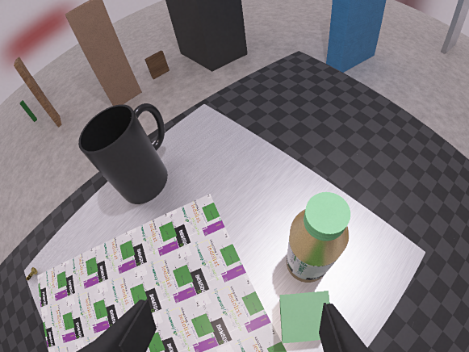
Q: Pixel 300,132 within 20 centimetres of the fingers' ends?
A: No.
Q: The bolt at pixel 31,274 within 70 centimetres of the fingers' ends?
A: Yes.
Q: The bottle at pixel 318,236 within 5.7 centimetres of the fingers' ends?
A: No.
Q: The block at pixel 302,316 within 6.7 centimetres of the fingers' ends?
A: No.
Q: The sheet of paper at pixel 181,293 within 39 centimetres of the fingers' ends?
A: Yes.
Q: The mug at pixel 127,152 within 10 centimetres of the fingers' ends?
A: No.
